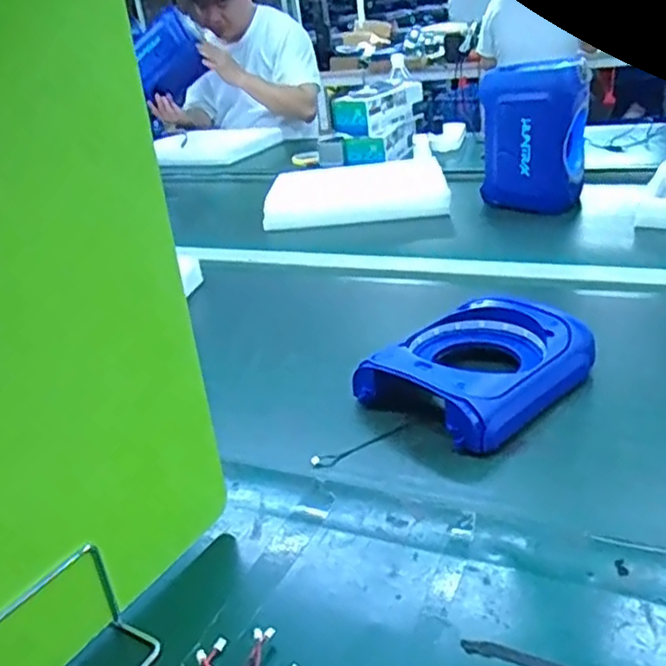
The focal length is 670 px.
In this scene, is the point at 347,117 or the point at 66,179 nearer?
the point at 66,179

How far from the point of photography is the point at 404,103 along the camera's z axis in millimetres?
1450

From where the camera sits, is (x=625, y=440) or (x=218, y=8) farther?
(x=218, y=8)

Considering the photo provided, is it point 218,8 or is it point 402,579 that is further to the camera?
point 218,8

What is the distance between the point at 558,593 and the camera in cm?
46.1

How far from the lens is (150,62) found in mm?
1667

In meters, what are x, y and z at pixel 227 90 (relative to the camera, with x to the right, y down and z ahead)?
(-0.295, -0.682, 1.895)

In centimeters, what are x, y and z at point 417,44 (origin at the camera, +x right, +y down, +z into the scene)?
(32.8, -112.3, 262.7)

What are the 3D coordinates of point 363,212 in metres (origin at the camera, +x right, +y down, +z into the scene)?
(0.055, -0.216, 1.205)

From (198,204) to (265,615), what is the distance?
121.9 centimetres

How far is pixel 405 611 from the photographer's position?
18.12 inches

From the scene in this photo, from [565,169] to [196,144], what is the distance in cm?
100.2

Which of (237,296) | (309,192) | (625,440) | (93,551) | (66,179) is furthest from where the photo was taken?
(309,192)

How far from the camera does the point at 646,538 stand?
1.646ft

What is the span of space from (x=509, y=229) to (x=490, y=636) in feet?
2.82

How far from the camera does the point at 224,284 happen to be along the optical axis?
103.0cm

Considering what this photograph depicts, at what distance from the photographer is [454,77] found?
2.68m

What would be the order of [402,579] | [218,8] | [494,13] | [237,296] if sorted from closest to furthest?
1. [402,579]
2. [237,296]
3. [218,8]
4. [494,13]

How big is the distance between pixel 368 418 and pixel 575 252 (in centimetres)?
65.7

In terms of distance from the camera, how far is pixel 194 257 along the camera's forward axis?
1.02 m

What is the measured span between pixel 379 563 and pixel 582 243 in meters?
0.83

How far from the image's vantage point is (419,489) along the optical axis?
572 mm

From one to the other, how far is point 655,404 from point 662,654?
0.33m
